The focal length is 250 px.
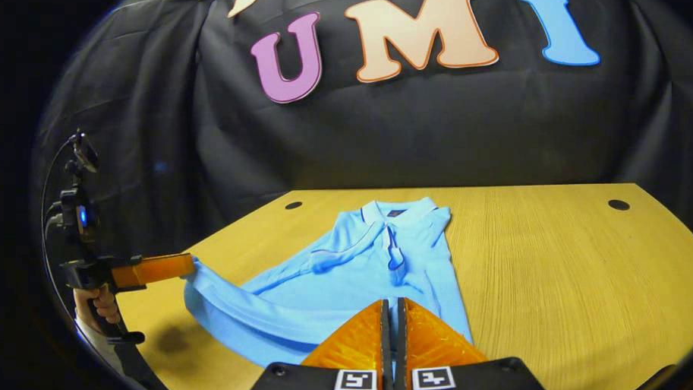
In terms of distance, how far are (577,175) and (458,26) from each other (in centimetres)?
53.8

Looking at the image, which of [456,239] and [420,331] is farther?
[456,239]

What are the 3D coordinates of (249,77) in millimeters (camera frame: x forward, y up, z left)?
(694, 445, 354)

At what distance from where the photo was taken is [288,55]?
0.606m

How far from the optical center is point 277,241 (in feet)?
1.619

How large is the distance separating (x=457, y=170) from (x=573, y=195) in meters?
0.311

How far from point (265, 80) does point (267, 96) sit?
0.063m

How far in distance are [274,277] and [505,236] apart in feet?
1.256

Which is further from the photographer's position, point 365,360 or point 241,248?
point 241,248

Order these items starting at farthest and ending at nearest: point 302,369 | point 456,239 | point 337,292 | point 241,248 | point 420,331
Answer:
point 241,248, point 456,239, point 337,292, point 420,331, point 302,369

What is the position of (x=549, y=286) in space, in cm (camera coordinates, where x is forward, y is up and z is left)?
(19.5, -12.8, -23.7)

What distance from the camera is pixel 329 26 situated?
1.731ft

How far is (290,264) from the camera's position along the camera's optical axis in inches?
15.20

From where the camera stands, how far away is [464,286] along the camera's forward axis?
0.831ft

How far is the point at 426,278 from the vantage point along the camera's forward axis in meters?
0.278

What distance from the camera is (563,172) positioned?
43.0 cm

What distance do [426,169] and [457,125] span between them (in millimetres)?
159

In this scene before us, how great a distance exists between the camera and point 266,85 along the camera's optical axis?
2.234 feet

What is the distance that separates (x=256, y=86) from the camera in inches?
27.48

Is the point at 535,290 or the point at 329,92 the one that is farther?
the point at 329,92

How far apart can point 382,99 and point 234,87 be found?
0.562 meters

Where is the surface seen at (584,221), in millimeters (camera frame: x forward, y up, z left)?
(273, -54, -417)

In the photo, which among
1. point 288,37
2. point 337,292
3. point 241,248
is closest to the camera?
point 337,292
